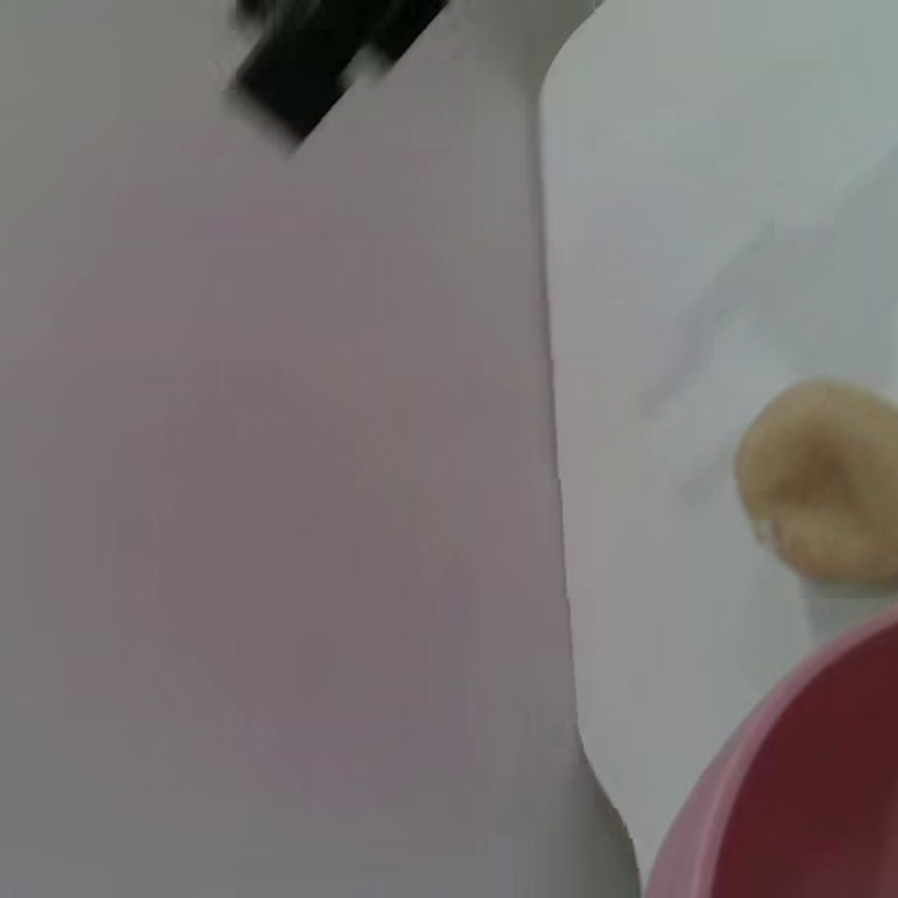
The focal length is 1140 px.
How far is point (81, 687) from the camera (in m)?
0.346
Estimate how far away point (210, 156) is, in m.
0.470
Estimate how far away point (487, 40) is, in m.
0.622
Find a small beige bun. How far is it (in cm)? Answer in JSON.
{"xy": [842, 479], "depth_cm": 32.4}
